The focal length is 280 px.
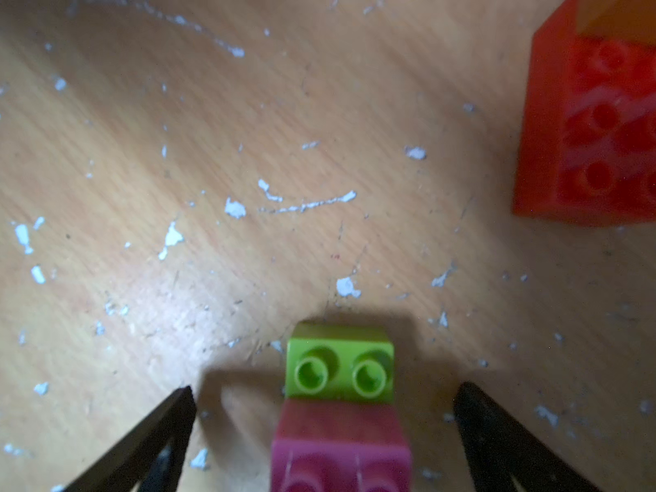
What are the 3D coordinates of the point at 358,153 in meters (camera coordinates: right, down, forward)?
(0.011, -0.032, 0.103)

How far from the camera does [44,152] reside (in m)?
0.102

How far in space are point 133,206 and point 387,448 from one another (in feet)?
0.371

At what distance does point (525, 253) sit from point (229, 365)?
4.47 inches

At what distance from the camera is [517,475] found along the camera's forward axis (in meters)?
0.072

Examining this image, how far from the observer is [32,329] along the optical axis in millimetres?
100

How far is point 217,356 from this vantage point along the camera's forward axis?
100mm

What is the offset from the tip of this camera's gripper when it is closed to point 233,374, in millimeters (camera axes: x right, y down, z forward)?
(-31, -6, 4)

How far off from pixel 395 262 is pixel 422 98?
0.058 m

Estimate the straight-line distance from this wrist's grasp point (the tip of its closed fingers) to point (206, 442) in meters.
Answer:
0.044

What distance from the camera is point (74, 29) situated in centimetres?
10.3

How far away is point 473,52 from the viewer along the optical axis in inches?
4.13

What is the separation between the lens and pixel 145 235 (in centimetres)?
10.1

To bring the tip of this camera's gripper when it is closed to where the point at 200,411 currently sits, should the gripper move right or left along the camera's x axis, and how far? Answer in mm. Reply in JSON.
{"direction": "left", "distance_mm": 43}

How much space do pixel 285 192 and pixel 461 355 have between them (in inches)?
3.31

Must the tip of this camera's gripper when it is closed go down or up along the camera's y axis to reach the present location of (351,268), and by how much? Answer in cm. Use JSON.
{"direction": "up", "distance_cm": 4.2}

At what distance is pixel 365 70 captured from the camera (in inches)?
4.10

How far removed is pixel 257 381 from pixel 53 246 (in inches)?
3.61

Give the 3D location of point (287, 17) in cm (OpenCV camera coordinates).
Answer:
(-1.6, -8.2, 10.4)

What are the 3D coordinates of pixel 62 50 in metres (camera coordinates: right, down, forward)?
(-0.105, -0.072, 0.103)

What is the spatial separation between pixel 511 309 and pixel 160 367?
0.129 m

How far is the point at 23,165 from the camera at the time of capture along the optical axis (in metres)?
0.101
